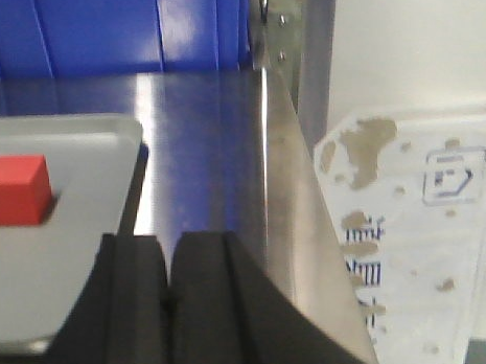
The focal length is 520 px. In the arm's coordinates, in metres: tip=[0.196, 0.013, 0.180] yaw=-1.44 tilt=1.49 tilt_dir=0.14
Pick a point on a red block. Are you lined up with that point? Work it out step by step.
Red block: at (17, 190)
Spot straight below the gripper: (168, 255)
Offset right in the image: about -0.110 m
Offset up in the image: about 0.193 m
Image right, in the arm's axes = (cos(yaw), sin(yaw)) = (cos(-1.44), sin(-1.44)) = (0.130, -0.991)
Image up, in the arm's axes = (-sin(yaw), cos(yaw)) = (0.991, 0.130)
Move = offset right * image right + offset up * image up = -0.110 * (0.130, -0.991) + 0.193 * (0.991, 0.130) = (0.177, 0.134) m
Goal = tip + move = (0.196, 0.013) + (0.177, 0.134) = (0.373, 0.147) m
Distance to move = sqrt(0.177^2 + 0.134^2) = 0.222 m
Lined up (within 0.02 m)? 0.222 >= 0.02, so no
